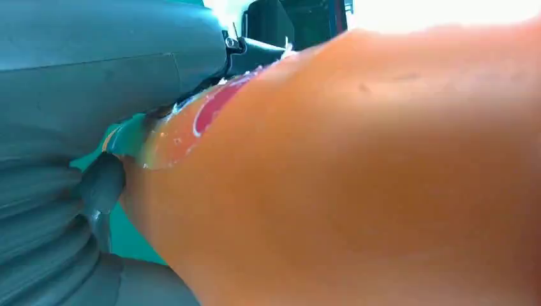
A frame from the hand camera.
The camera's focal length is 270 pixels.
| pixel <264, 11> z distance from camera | 77.6 cm. |
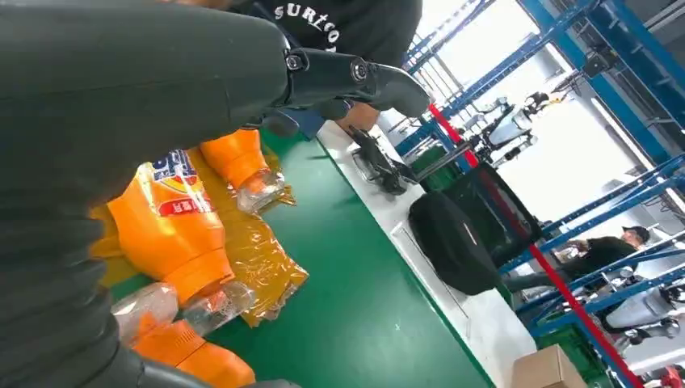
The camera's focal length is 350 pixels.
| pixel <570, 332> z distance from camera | 210.1 cm. |
